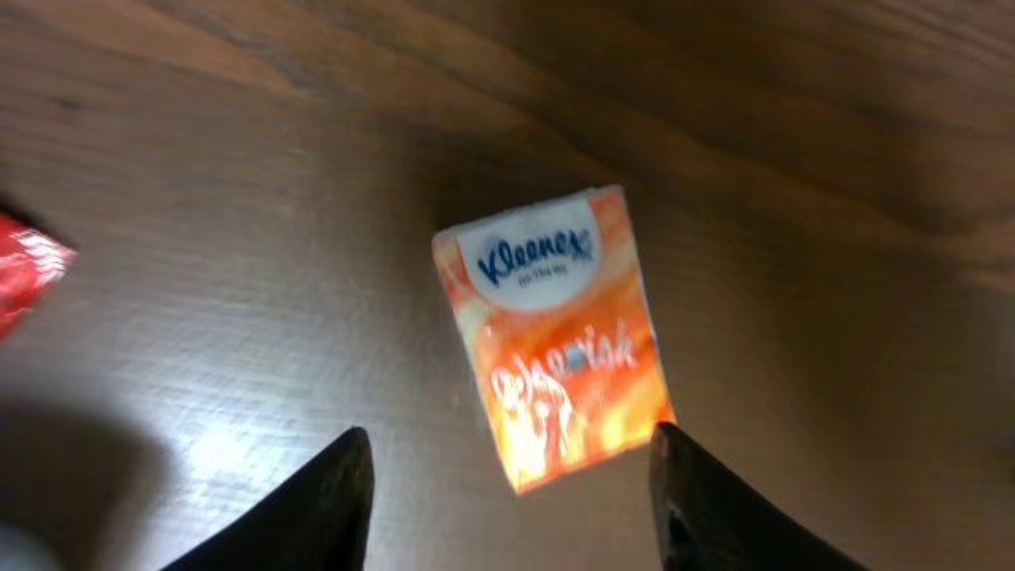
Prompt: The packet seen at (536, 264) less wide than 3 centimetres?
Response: No

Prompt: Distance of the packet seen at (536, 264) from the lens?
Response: Approximately 0.13 metres

